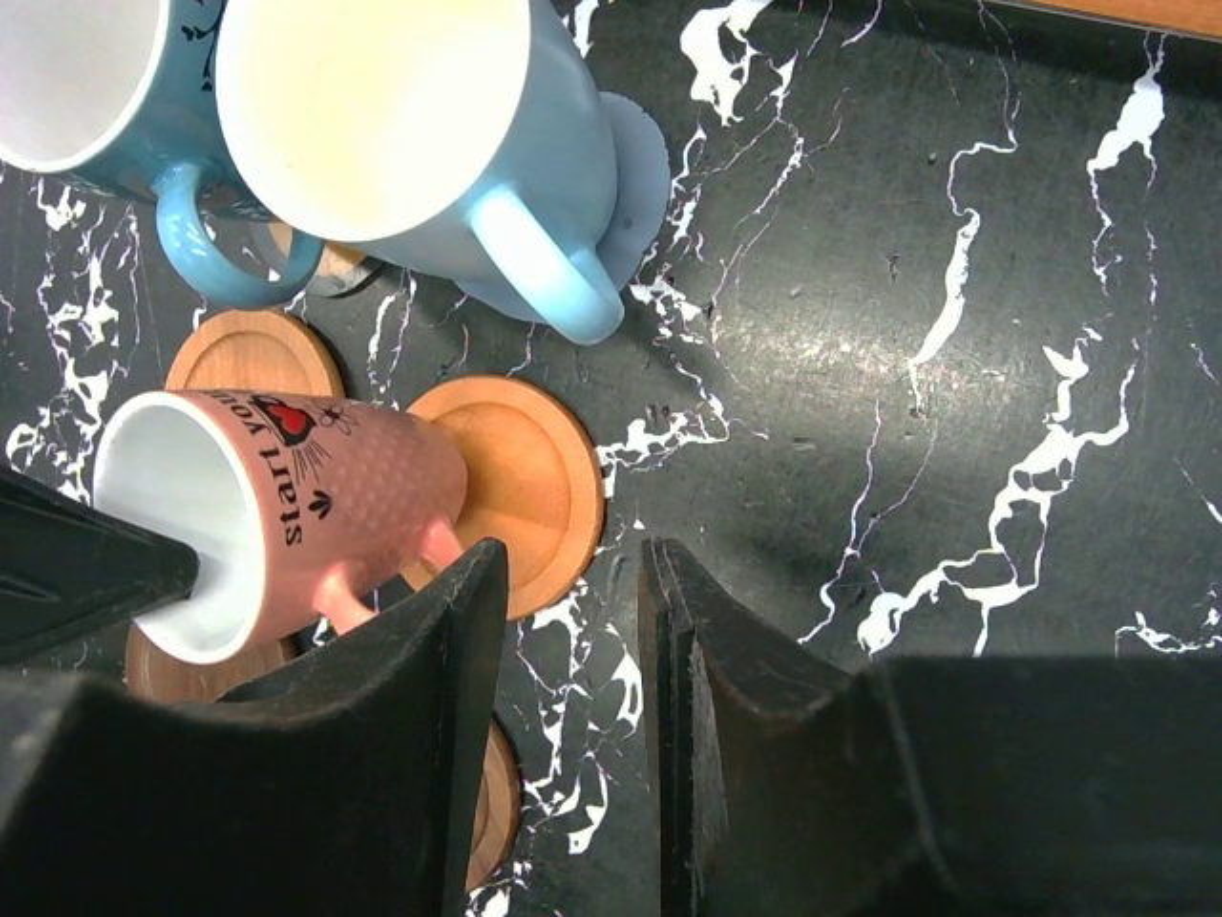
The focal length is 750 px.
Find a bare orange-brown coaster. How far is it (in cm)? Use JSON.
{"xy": [531, 463], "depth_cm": 26.5}
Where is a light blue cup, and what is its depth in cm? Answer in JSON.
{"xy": [107, 100], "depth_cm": 24.2}
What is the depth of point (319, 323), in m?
0.30
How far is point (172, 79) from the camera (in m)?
0.19
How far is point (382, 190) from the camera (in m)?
0.17
